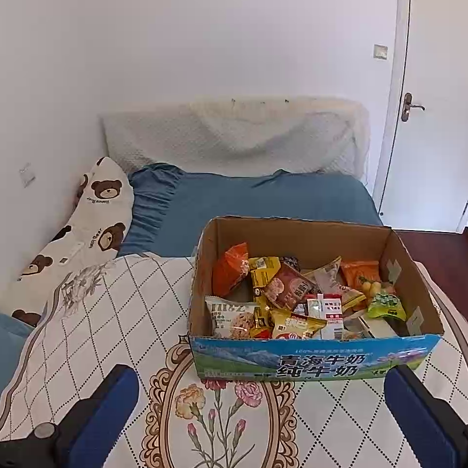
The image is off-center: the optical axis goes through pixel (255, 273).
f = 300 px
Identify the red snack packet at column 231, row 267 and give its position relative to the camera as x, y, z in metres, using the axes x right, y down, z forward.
(-0.044, -0.017, 0.473)
